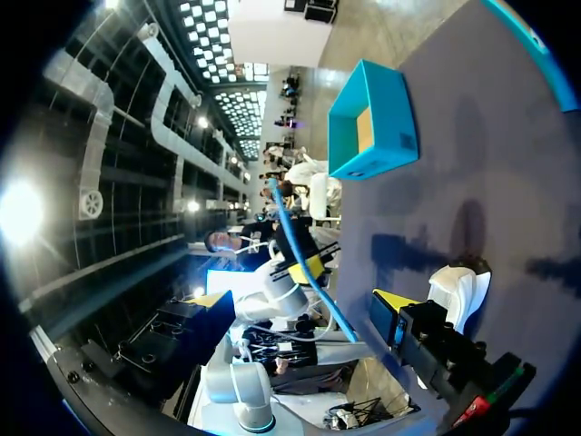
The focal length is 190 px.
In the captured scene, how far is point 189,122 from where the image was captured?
16.788ft

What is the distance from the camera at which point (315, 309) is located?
401.2 cm

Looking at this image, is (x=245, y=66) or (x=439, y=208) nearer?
(x=439, y=208)

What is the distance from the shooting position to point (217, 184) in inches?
279.42

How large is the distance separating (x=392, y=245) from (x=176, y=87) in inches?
264.02

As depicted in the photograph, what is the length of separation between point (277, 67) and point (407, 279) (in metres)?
7.93

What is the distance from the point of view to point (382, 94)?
1.250 feet

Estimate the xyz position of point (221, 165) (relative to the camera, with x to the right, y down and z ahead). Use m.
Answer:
(-3.386, -2.399, 7.201)

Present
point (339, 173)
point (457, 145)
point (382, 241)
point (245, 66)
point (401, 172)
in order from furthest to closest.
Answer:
point (245, 66) → point (339, 173) → point (382, 241) → point (401, 172) → point (457, 145)

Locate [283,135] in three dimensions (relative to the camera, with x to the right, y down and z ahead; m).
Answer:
(-0.762, -3.399, 6.852)

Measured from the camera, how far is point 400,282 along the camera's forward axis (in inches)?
18.81

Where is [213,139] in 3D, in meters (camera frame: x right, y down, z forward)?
(-3.726, -3.495, 6.788)

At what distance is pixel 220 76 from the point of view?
5.11 metres

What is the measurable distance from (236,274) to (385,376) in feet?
6.49

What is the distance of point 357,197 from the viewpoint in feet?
2.61

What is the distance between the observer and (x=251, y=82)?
5762mm

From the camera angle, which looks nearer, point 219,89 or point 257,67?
point 257,67

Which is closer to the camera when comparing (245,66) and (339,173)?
(339,173)

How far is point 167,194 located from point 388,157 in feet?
20.42

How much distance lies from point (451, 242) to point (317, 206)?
1430 mm

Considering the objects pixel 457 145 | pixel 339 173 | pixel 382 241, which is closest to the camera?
pixel 457 145

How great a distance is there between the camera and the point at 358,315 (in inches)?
28.75

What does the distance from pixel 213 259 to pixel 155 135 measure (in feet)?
15.38
